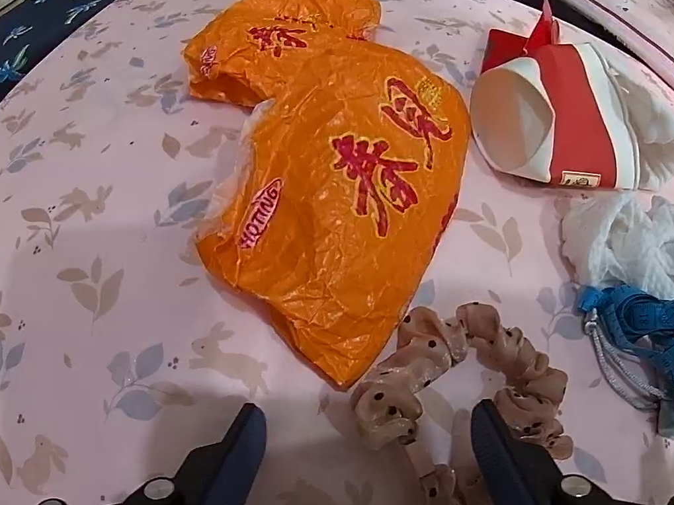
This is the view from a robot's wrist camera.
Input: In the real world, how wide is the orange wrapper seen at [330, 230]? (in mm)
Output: 70 millimeters
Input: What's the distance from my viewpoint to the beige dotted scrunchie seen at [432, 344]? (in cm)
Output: 13.0 centimeters
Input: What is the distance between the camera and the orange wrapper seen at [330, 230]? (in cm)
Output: 11.9 centimeters
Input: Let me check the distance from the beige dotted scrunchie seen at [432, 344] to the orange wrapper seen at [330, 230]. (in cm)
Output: 4.9 centimeters
